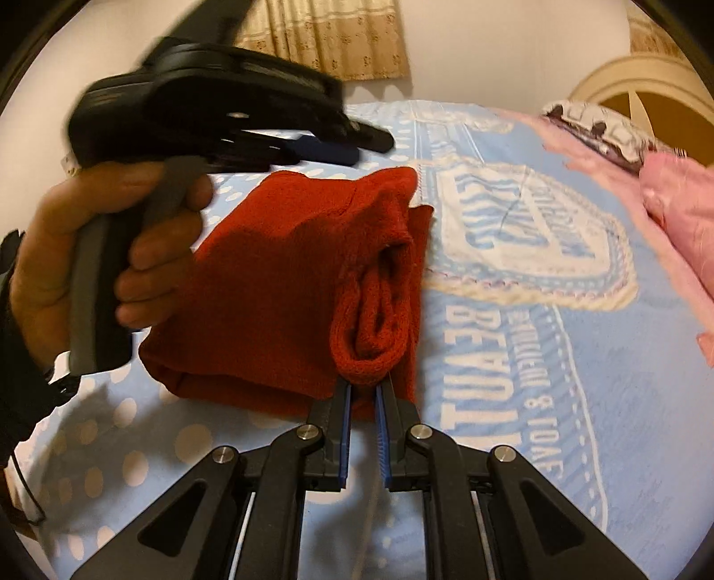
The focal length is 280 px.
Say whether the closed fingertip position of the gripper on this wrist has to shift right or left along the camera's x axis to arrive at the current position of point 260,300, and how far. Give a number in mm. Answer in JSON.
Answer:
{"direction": "left", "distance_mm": 52}

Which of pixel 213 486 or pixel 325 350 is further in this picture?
pixel 325 350

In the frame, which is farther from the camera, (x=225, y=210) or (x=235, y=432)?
(x=225, y=210)

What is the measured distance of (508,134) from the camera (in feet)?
1.66

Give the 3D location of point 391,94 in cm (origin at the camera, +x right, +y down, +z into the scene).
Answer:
(21.7, -148.7, 150.5)

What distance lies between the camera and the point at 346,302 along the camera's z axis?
11.2 cm

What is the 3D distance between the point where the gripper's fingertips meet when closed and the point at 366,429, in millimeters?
30

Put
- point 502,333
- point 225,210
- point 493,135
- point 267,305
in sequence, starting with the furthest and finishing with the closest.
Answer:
1. point 493,135
2. point 225,210
3. point 502,333
4. point 267,305

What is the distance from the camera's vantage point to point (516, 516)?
0.04m

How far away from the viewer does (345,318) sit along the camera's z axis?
11.0 cm

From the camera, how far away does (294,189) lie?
0.888 ft

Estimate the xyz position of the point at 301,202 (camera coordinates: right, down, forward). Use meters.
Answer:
(-0.056, -0.102, 0.251)

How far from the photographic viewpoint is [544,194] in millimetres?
304

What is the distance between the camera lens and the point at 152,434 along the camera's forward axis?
5.36 inches

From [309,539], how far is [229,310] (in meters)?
0.12

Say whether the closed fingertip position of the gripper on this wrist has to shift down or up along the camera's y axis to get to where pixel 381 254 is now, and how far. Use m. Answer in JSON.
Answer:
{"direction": "up", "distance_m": 0.060}

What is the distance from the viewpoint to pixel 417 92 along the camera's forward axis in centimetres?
146.1

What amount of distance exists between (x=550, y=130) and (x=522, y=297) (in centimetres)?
84.8

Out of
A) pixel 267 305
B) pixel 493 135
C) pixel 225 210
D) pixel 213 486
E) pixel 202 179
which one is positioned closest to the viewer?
pixel 213 486

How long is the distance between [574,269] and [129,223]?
32.9cm

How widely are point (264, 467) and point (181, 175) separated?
113 mm

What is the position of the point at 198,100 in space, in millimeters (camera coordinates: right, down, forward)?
(-55, -71, 62)

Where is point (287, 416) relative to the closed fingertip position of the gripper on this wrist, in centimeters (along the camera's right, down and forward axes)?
(-4.2, 2.5, 1.4)

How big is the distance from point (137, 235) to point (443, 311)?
0.631 feet

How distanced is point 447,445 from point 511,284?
180 mm

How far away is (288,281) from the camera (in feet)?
0.44

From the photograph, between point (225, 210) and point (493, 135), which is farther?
point (493, 135)
